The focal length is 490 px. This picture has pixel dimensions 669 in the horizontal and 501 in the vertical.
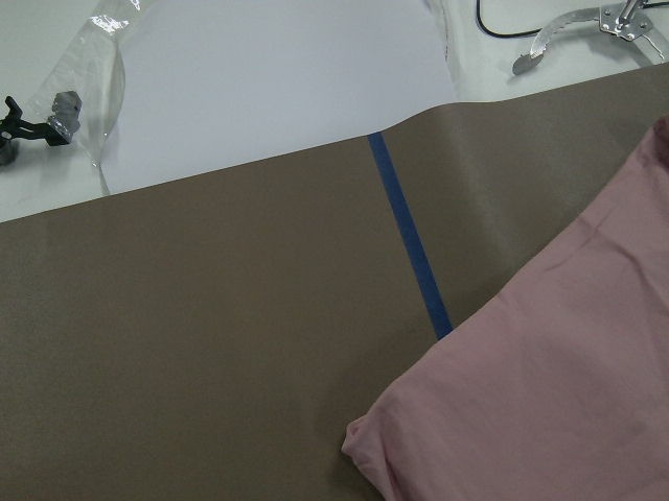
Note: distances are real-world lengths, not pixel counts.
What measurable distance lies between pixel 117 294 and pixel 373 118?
0.281 meters

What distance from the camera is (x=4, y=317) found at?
30.1 cm

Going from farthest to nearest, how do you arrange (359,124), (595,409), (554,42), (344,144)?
1. (554,42)
2. (359,124)
3. (344,144)
4. (595,409)

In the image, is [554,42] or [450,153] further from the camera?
[554,42]

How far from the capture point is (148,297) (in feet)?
0.984

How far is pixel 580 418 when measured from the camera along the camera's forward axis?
0.252 metres

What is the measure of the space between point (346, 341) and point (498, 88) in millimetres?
335

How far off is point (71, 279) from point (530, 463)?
0.288m

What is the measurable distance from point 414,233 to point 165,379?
171mm

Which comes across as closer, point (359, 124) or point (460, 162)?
point (460, 162)

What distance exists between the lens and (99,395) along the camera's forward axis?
0.277 meters

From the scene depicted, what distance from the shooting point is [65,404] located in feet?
0.905

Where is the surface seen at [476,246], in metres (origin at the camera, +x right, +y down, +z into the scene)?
(0.086, -0.004, 0.298)

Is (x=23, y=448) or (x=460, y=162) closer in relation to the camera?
(x=23, y=448)

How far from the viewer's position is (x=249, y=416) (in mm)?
265

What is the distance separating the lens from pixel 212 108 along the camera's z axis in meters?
0.486

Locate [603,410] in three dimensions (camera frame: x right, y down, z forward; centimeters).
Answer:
(14.0, 8.2, 25.3)

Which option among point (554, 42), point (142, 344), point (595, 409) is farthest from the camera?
point (554, 42)

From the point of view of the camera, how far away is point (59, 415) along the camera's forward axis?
0.273 meters

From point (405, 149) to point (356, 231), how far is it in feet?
0.229

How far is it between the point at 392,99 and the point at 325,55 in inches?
3.63

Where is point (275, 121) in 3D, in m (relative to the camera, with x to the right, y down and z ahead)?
(-0.058, -0.128, 0.472)

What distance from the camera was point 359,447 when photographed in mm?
254
